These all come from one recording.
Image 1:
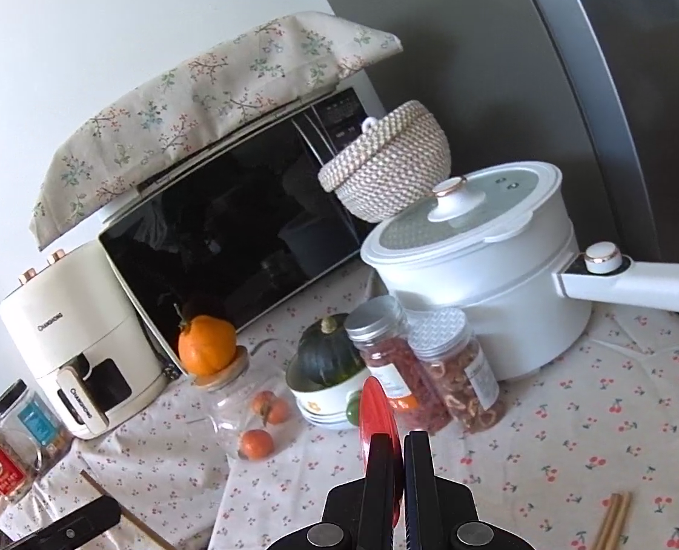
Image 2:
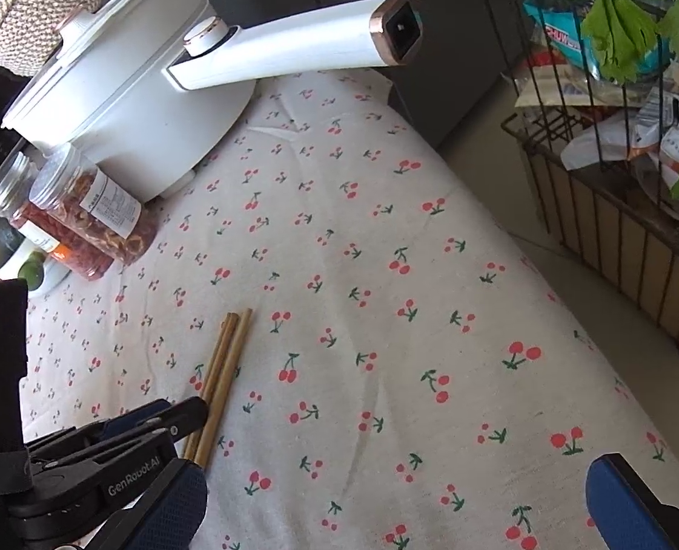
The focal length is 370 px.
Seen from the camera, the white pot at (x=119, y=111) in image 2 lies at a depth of 330 millimetres.
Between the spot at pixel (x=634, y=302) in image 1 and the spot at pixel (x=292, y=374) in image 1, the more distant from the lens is the spot at pixel (x=292, y=374) in image 1.
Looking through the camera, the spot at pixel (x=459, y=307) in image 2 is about 217 millimetres away.
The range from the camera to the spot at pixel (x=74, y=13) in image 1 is 766 millimetres.
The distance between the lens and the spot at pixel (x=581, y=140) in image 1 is 558 millimetres.
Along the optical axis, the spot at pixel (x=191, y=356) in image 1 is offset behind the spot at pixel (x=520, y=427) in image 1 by 147 millimetres.
